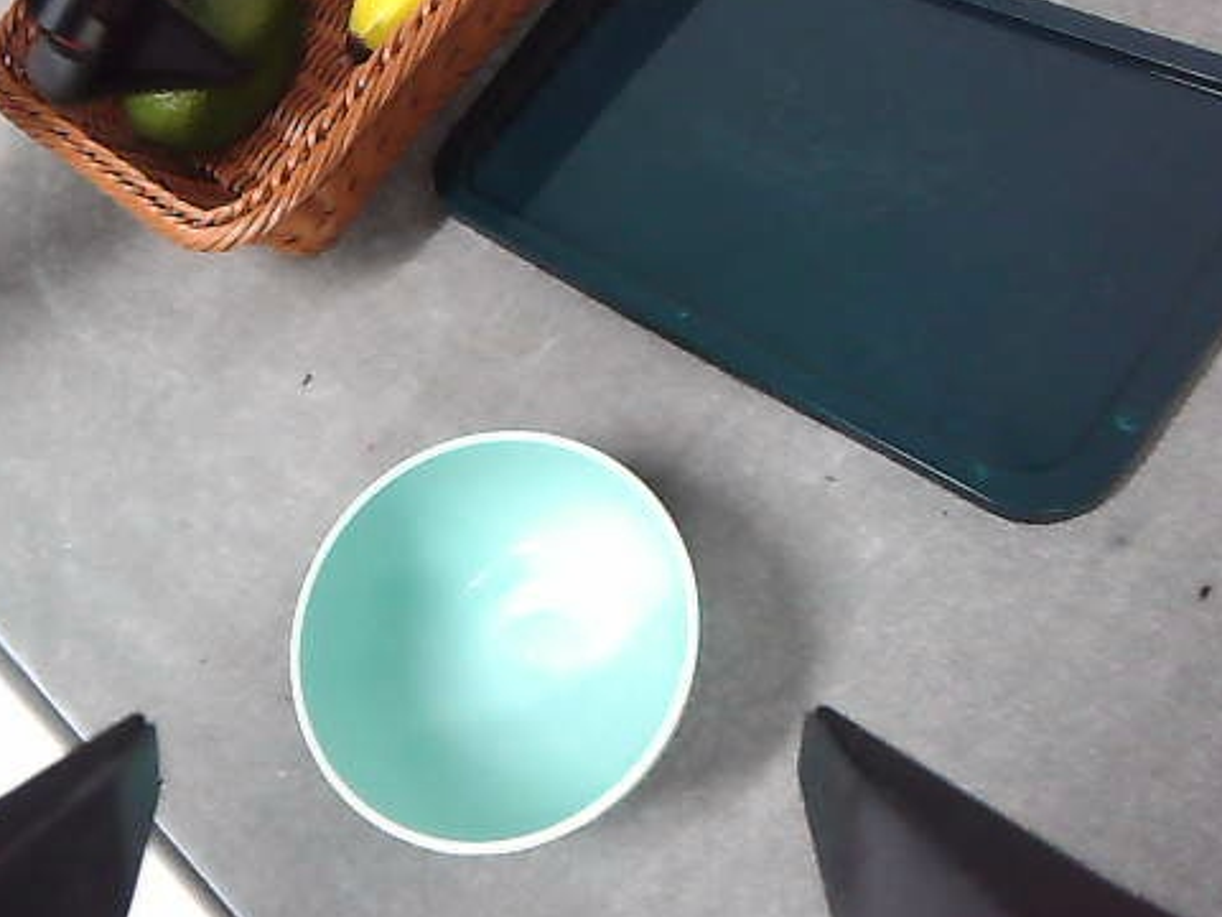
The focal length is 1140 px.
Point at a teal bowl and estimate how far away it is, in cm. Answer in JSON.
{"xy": [495, 643], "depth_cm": 37.4}
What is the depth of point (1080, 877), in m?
0.086
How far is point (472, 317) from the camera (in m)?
0.426
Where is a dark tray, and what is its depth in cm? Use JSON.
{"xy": [958, 210], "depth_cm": 37.2}
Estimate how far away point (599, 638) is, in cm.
36.5
